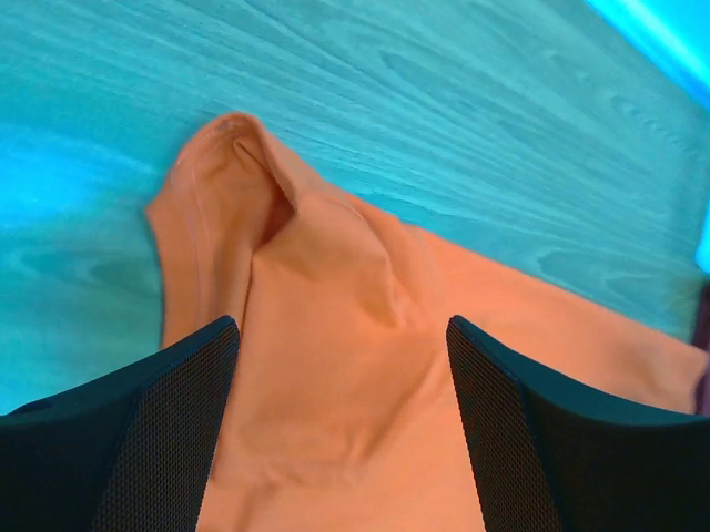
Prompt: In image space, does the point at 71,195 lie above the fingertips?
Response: yes

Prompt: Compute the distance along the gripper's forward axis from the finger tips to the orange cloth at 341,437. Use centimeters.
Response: 1.7 centimeters

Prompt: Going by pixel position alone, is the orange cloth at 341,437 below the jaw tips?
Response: yes

